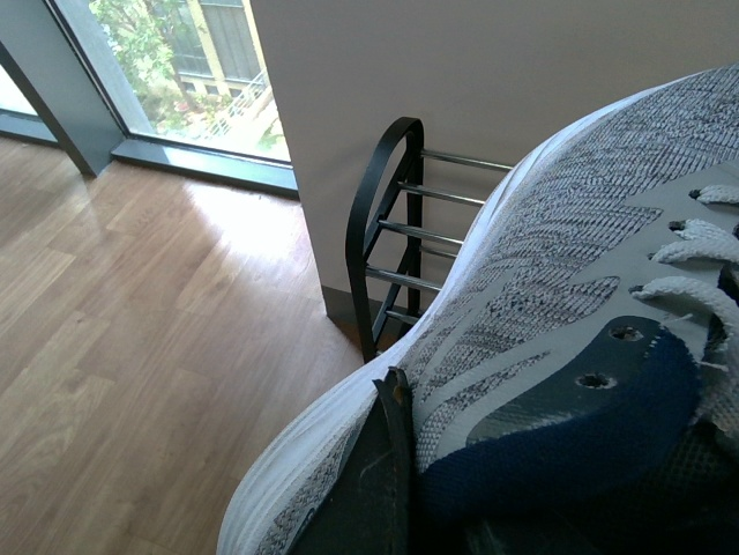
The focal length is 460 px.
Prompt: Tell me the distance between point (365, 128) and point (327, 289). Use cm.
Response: roughly 32.7 centimeters

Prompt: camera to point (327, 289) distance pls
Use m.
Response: roughly 0.788 meters

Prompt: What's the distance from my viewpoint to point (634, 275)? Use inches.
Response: roughly 3.6 inches

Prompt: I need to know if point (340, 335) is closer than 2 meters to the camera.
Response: yes

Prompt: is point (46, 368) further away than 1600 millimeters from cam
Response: no

